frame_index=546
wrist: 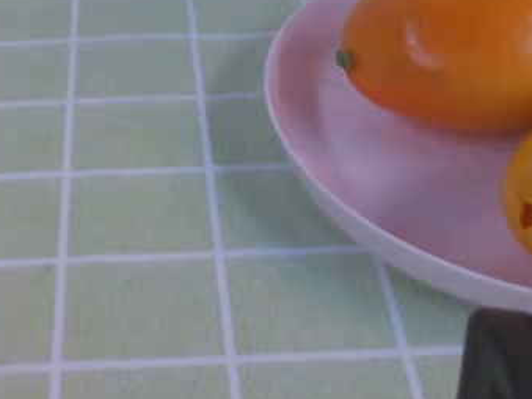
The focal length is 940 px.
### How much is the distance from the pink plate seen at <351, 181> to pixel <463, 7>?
63 millimetres

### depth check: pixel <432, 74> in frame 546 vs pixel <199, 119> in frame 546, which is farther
pixel <199, 119> in frame 546

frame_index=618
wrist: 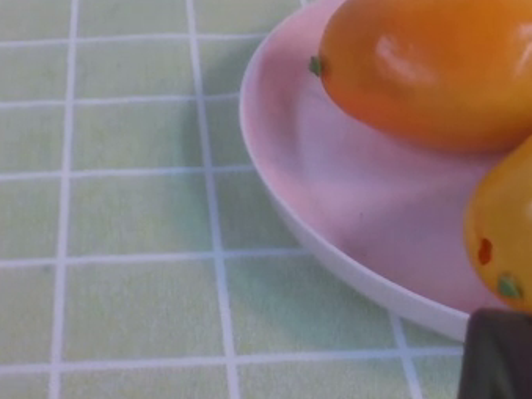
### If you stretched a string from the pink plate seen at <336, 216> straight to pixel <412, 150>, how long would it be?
41 millimetres

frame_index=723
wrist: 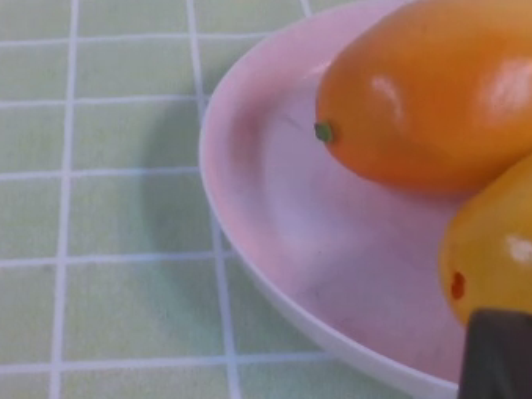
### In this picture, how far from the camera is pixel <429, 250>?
287 millimetres

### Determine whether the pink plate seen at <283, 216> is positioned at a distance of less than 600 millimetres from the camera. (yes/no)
yes

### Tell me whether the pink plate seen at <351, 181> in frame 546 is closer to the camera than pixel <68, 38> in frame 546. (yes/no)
yes

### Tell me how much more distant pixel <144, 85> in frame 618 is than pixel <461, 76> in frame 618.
60 millimetres

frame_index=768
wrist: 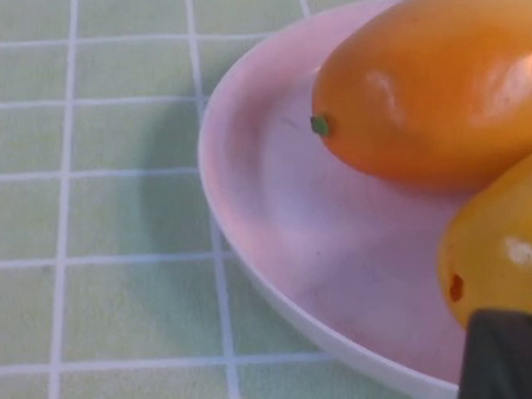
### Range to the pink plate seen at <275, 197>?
300 millimetres

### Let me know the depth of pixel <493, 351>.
101 millimetres

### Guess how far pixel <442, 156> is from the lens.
274 millimetres

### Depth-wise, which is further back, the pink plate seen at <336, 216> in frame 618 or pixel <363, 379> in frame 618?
the pink plate seen at <336, 216> in frame 618

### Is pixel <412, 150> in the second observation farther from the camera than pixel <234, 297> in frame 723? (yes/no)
yes

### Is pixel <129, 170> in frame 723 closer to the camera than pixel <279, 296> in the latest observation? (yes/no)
no

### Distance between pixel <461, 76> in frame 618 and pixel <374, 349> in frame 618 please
85 millimetres

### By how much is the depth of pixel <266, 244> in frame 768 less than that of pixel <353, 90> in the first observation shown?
52 millimetres

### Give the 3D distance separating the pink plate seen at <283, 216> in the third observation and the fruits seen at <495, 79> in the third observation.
73 millimetres

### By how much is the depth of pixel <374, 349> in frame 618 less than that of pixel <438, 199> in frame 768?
40 millimetres

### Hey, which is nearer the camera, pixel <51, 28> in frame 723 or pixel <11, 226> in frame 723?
pixel <11, 226> in frame 723

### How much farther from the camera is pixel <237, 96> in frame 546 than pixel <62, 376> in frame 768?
90 millimetres

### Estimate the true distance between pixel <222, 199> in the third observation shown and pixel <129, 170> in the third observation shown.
38 millimetres

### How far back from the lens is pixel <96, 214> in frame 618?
296 millimetres

